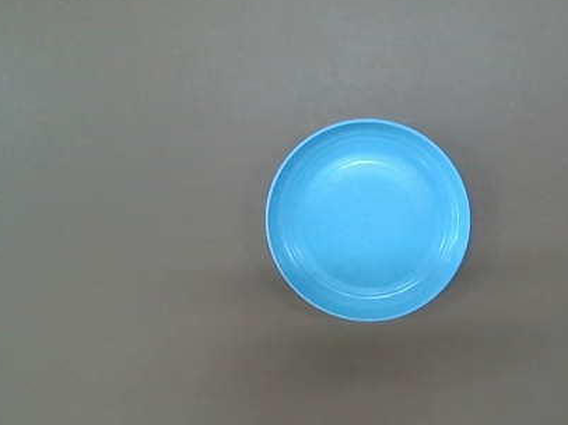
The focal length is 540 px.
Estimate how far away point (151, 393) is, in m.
0.59
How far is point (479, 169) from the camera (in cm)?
53.2
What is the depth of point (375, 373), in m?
0.58
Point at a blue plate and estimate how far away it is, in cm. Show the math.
Location: (370, 220)
Endpoints: (265, 220), (470, 220)
Span in pixels = 470 - 265 = 205 px
True span ~ 19.7 cm
Depth = focal length * true span / span in pixels = 540 * 19.7 / 205 = 51.9 cm
